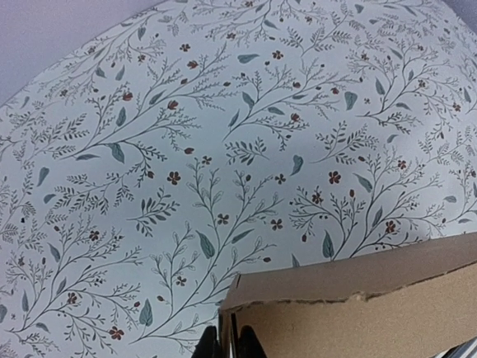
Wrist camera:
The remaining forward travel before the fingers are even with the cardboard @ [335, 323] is 0.9 inches.
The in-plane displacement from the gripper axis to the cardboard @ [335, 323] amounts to 2.1 inches right and 0.9 inches down.
